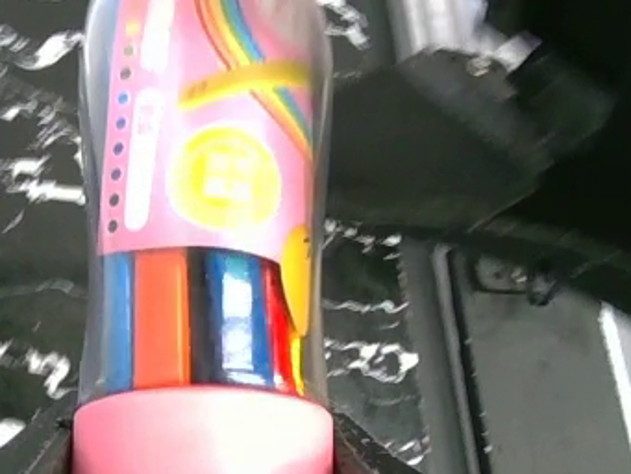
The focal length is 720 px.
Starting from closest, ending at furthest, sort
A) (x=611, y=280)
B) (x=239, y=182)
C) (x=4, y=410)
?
(x=239, y=182), (x=611, y=280), (x=4, y=410)

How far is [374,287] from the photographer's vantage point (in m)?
0.49

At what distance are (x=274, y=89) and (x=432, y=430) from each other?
1.226 feet

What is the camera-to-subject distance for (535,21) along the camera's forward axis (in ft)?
0.59

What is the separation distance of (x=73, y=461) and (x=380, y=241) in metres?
0.41

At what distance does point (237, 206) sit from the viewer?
11.5cm

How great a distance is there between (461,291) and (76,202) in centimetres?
26.4

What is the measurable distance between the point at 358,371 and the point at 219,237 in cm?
35.5

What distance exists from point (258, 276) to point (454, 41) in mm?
543

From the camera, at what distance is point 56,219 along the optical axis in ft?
1.34

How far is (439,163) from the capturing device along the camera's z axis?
173mm

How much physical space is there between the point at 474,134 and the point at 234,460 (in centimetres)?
11.0

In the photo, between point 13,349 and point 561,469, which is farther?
point 561,469

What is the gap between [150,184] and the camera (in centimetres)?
11.6

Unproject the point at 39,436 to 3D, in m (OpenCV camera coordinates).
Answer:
(-0.045, 0.032, 0.110)

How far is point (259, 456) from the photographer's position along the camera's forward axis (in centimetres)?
9.6

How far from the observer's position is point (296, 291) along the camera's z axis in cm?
11.8

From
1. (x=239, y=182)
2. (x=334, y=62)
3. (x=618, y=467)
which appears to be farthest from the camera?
(x=334, y=62)

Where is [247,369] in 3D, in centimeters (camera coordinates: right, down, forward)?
(-1.0, 1.9, 10.3)

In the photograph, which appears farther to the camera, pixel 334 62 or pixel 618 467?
pixel 334 62

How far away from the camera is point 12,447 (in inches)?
4.11

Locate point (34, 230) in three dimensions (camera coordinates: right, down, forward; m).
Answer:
(-0.161, -0.004, 0.401)
